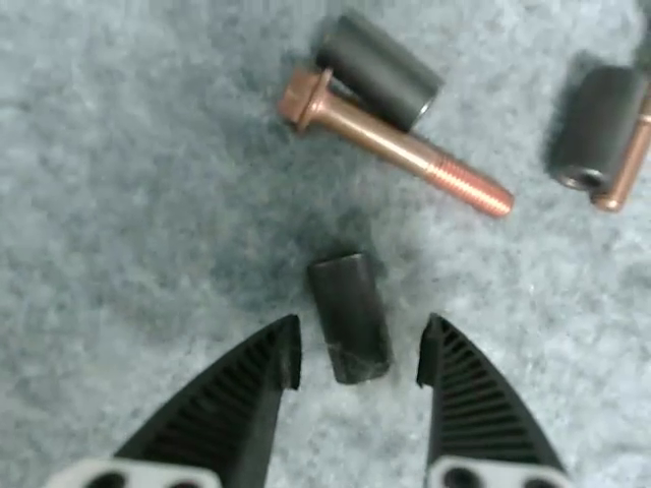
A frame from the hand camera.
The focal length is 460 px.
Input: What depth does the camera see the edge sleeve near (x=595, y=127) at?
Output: around 0.131 m
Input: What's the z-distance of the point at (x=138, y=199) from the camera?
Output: around 0.123 m
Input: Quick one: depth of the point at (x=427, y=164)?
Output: around 0.130 m
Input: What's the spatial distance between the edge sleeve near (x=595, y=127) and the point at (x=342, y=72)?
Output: around 0.074 m
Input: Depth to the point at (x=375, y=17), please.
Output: around 0.135 m
